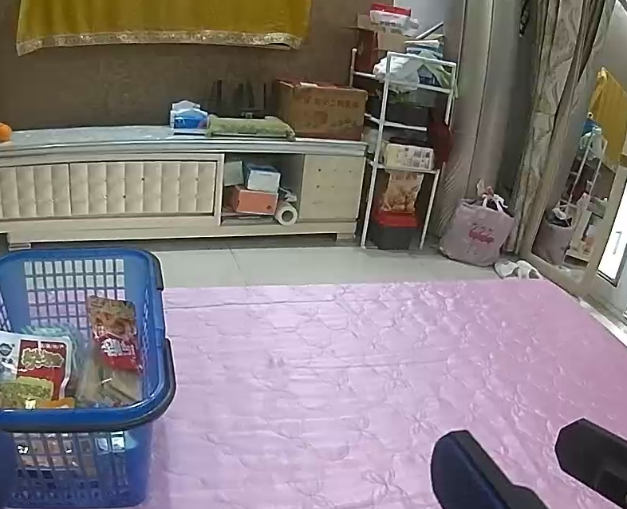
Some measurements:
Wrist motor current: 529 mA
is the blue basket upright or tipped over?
The blue basket is standing upright.

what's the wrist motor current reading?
The wrist motor current reads 529 mA.

What's the distance between the shelf rack located at <405, 151> and the white TV cabinet located at <134, 183>? (Unit: m) No need to be exact. Leave out the unit.
1.0

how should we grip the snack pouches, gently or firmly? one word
Gently

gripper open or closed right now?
The gripper is open, with a gap between its two dark fingers.

